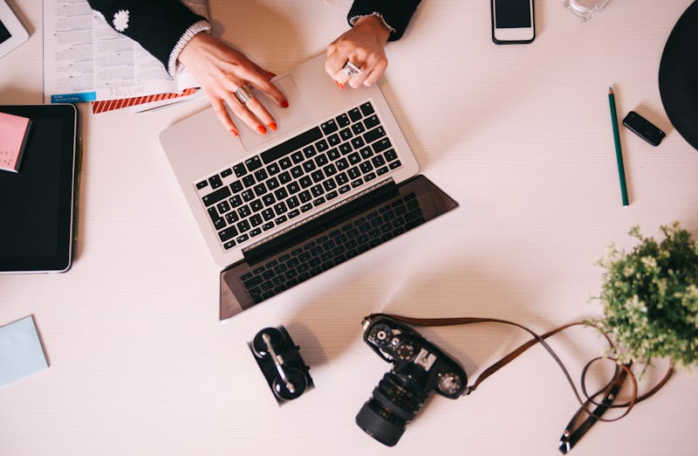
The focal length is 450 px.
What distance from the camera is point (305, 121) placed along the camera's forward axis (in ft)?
2.50

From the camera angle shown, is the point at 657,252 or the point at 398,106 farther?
the point at 398,106

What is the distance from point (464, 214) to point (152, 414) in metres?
0.64

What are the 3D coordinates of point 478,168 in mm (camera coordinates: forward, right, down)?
(775, 223, -103)

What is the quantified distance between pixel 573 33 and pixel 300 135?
19.9 inches

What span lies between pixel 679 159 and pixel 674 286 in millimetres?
298

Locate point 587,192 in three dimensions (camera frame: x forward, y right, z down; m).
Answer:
(0.77, 0.41, -0.06)

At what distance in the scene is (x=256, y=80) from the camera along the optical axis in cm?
75

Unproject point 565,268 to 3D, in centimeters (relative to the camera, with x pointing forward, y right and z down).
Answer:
(77, 37, 7)

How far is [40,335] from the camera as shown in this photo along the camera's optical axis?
78 cm

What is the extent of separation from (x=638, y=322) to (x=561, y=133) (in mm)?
344

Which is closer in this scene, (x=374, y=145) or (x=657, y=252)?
(x=657, y=252)

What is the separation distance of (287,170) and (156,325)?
0.35 metres

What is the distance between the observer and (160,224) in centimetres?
79

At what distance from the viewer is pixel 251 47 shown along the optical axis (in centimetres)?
80

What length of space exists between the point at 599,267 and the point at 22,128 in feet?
3.31

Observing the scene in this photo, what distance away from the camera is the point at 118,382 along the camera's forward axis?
0.78 metres

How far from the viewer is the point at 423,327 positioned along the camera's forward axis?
0.78 meters

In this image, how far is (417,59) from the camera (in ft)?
2.60

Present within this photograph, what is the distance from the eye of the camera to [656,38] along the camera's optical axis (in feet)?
2.54
